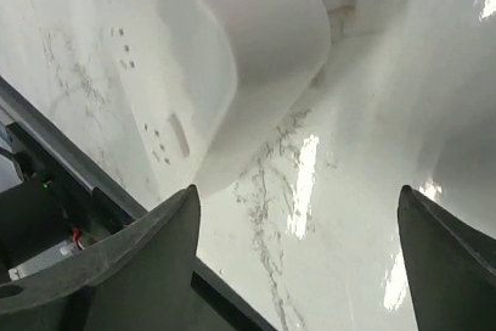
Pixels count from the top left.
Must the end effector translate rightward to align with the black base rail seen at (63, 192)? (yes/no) no
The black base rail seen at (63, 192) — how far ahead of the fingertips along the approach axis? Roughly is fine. I'd say 14 cm.
